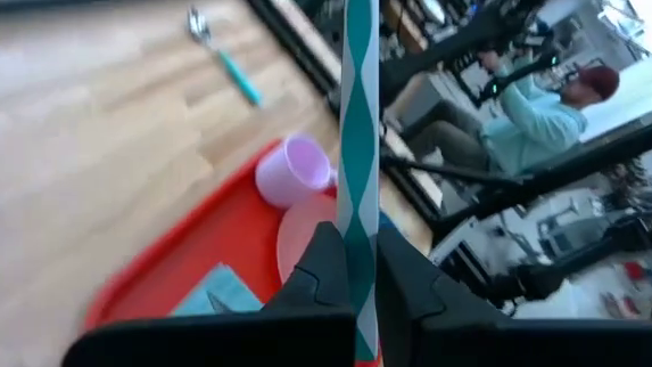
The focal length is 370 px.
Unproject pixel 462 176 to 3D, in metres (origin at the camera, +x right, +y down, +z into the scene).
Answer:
(0.303, -0.016, 0.809)

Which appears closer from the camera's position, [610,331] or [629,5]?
[610,331]

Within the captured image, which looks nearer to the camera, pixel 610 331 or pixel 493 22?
pixel 610 331

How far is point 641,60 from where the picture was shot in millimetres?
2931

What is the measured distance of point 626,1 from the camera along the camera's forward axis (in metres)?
3.074

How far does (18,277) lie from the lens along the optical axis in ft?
1.091

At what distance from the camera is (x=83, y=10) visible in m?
0.500

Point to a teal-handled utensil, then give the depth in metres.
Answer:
(360, 132), 0.095 metres

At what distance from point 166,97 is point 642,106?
3778mm

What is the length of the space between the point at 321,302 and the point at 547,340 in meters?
0.036

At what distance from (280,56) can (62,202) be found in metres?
0.532

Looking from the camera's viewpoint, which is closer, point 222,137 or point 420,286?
point 420,286

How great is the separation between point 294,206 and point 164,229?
0.665 feet

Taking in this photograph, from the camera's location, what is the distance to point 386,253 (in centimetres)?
8.6

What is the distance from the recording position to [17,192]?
0.360 meters

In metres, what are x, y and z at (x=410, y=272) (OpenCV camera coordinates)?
(0.017, 0.018, 0.075)

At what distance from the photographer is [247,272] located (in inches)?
19.41

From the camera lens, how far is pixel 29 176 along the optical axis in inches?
14.65
